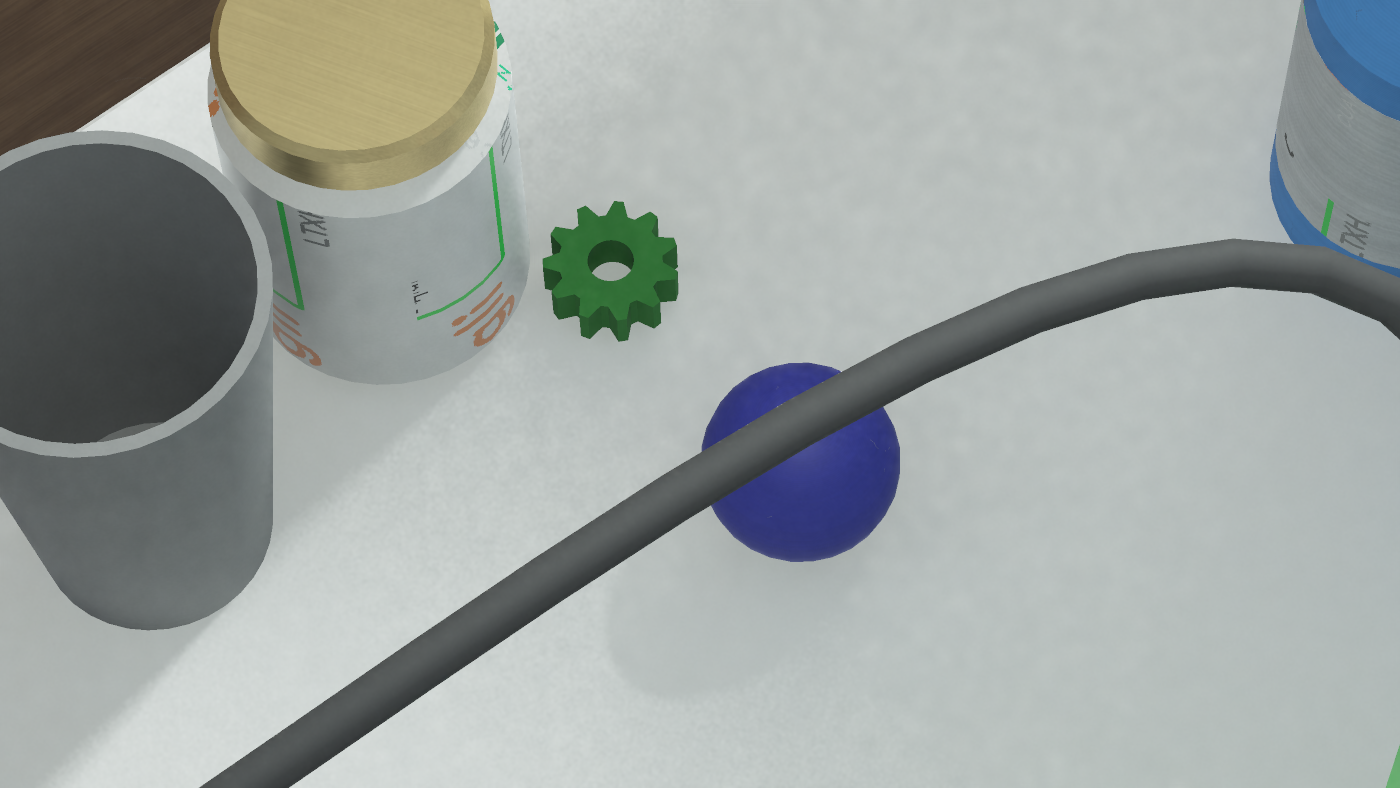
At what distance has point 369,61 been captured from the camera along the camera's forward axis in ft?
3.00

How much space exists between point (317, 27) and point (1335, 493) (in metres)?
0.24

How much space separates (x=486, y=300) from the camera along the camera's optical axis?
0.97m

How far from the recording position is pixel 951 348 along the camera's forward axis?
0.73m

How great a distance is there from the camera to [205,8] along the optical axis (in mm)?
1573

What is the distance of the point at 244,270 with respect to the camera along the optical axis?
90.5cm

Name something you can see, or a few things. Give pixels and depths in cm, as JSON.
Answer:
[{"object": "cup", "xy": [125, 354], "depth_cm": 96.3}, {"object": "gear", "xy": [616, 295], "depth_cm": 99.2}]

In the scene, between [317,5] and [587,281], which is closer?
[317,5]

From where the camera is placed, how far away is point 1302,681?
0.96 m

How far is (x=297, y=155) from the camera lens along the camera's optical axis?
906mm

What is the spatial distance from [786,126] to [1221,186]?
10.0cm

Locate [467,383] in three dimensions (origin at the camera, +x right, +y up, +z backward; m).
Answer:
(-0.052, 0.002, -0.994)

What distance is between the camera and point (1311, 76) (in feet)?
3.12

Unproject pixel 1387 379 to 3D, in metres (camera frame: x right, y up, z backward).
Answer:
(0.152, 0.003, -0.991)

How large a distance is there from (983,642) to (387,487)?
13.5cm

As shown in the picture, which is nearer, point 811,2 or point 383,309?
point 383,309

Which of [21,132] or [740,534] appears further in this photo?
[21,132]

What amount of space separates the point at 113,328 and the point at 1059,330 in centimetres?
20.9
